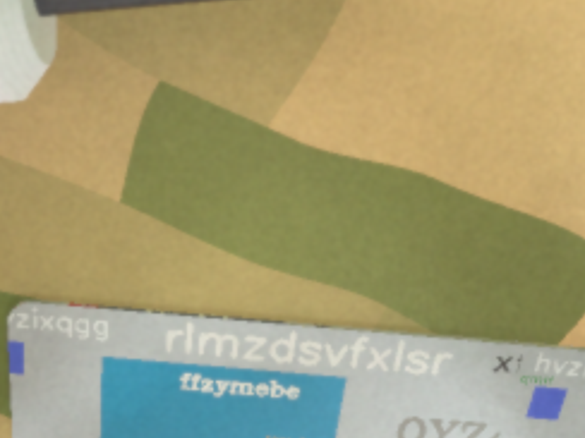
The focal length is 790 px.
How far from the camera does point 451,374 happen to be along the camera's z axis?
0.10 m

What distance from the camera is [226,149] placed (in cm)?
8.8

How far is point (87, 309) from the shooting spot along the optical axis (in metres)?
0.09

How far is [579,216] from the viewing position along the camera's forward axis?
0.307ft

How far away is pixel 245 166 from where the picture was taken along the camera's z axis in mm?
89

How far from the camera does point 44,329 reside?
0.09 meters

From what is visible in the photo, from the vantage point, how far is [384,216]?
92 mm

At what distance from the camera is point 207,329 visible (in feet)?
0.31

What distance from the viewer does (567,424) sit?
0.338ft
